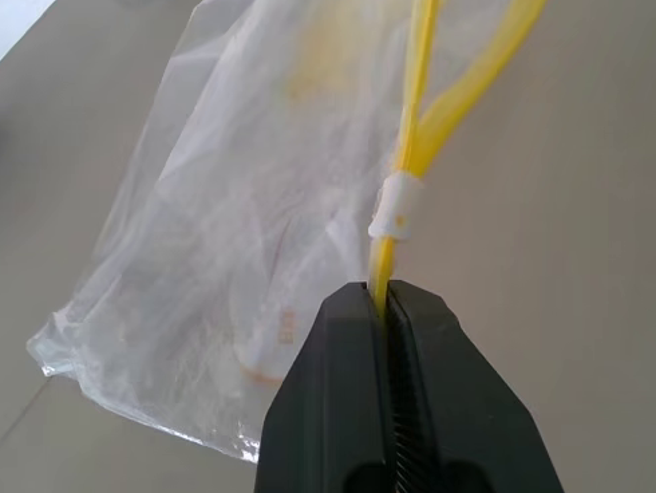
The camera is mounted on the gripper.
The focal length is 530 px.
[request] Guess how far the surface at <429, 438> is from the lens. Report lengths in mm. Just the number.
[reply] 61
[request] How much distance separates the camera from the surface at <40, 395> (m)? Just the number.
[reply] 0.21
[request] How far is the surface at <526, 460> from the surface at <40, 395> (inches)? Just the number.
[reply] 8
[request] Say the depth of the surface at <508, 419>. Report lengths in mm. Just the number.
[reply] 63
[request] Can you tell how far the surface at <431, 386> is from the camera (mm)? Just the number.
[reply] 66
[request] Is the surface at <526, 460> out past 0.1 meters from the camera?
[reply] No.
